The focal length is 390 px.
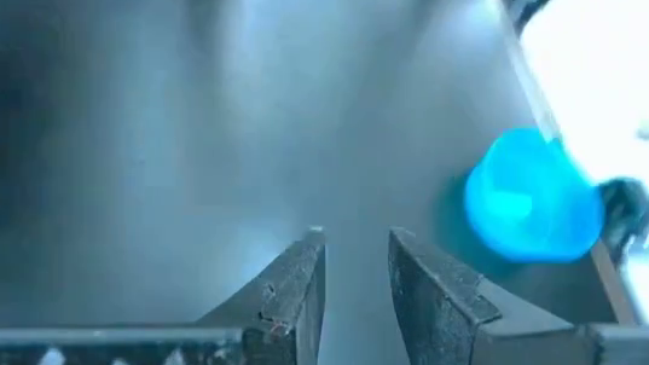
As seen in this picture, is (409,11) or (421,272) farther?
(409,11)

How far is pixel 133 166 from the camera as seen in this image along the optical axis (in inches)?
11.27

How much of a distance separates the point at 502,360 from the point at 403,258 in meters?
0.04

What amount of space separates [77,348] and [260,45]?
1.166ft

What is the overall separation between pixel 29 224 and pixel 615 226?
0.49 metres

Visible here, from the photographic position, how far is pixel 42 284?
0.799ft

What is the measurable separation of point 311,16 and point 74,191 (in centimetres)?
26.6

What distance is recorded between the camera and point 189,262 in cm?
27.3

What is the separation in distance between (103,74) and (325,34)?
204 millimetres

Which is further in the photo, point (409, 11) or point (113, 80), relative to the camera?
point (409, 11)

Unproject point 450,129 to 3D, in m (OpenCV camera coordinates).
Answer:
(0.125, -0.053, 0.390)

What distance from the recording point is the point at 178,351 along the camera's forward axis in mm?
36

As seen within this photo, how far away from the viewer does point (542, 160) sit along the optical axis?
38.1 cm

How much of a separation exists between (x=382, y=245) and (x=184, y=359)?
29.4 centimetres

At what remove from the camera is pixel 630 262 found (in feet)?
1.28

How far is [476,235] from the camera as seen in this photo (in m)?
0.35

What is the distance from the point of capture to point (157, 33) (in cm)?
33.3

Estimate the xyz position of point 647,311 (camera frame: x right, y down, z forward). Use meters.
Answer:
(0.311, 0.124, 0.377)

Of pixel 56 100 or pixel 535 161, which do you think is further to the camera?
pixel 535 161

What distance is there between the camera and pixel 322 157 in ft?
1.10

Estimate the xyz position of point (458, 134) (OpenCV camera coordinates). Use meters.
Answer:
(0.134, -0.048, 0.391)

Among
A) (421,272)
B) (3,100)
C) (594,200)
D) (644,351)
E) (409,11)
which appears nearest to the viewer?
(644,351)

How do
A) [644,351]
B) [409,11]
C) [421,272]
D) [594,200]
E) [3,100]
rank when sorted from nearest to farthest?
[644,351] < [421,272] < [3,100] < [594,200] < [409,11]
